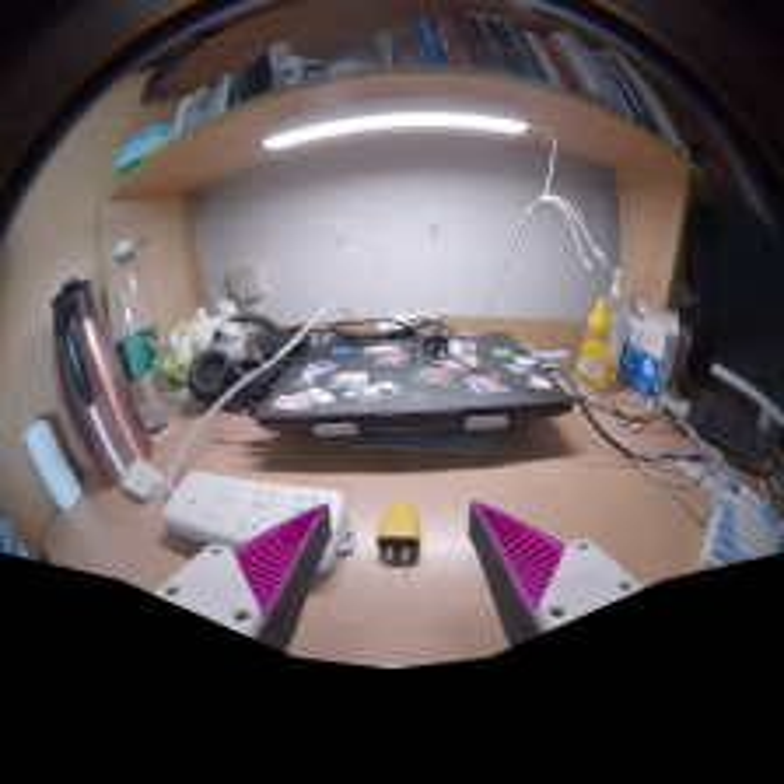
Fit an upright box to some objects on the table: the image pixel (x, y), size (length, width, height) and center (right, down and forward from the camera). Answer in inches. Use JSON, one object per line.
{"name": "yellow plug adapter", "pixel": [400, 526], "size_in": [1.7, 1.2, 1.1], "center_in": [0.2, 4.4, 8.9]}

